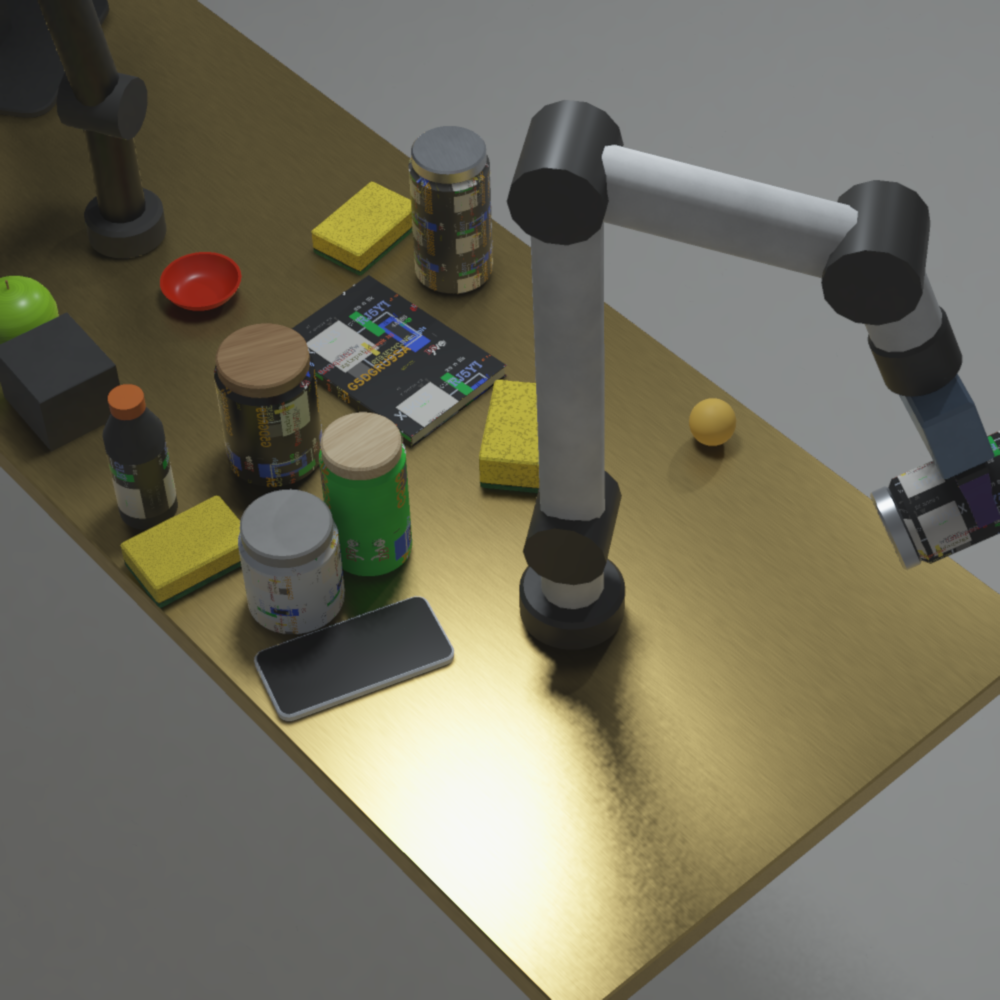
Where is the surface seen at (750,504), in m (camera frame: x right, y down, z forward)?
(0.223, 0.004, 1.944)

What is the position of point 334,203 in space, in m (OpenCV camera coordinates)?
(-0.169, -0.302, 2.229)

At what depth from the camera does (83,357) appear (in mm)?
1993

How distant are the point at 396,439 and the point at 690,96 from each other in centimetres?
215.3

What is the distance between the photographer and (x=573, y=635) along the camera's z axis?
71.63 inches

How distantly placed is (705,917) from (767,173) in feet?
7.258

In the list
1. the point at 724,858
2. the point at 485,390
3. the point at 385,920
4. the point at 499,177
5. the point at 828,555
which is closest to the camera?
the point at 724,858

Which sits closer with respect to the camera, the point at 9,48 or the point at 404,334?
the point at 404,334

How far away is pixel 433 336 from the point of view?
2.075 metres

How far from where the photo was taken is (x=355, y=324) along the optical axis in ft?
6.849

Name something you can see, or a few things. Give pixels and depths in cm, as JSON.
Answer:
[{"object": "bowl", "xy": [200, 280], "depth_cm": 214.9}, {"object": "jar", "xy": [933, 512], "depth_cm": 163.2}]

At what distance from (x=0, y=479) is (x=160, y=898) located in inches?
30.95

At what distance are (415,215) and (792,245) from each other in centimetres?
65.9

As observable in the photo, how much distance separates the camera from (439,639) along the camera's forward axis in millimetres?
1838

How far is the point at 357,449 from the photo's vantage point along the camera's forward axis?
1807mm

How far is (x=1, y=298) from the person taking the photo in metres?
2.036

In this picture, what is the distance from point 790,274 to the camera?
11.517ft

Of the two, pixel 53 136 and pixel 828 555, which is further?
pixel 53 136
